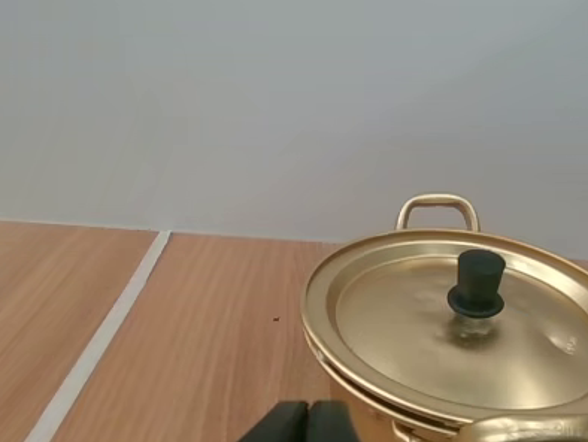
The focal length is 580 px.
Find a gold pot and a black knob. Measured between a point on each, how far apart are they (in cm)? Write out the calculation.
Gold pot: pixel (481, 357), depth ≈ 25.3 cm
Black knob: pixel (475, 299), depth ≈ 27.5 cm
Difference across the image ≈ 2.5 cm
Depth difference = 27.5 − 25.3 = 2.2 cm
Total distance = √(difference across the image² + depth difference²) = √(2.5² + 2.2²) = 3.3 cm
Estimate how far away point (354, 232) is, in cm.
48.8
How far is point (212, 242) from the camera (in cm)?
47.7
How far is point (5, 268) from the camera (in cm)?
42.0
